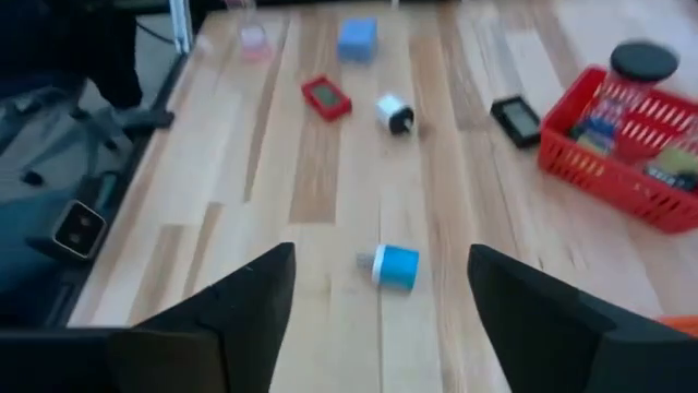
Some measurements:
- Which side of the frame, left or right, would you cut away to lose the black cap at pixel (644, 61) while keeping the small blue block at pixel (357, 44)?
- Right.
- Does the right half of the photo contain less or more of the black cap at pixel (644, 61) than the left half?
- More.
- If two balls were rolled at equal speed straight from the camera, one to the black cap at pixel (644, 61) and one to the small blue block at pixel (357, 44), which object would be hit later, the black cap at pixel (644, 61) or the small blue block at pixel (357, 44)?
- The small blue block.
